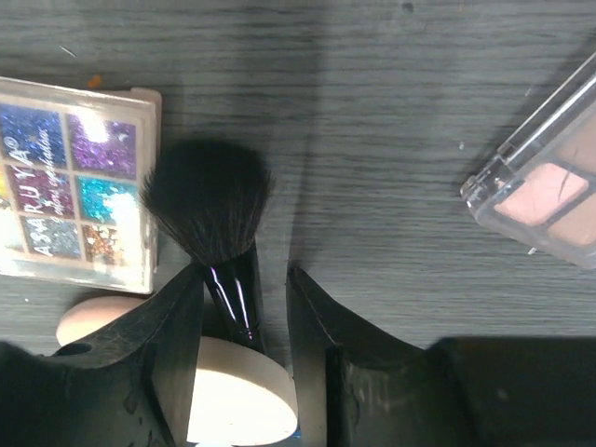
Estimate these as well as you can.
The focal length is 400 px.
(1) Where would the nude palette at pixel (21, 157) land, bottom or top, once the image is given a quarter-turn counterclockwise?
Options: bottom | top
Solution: bottom
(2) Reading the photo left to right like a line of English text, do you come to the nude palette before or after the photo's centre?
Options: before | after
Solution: before
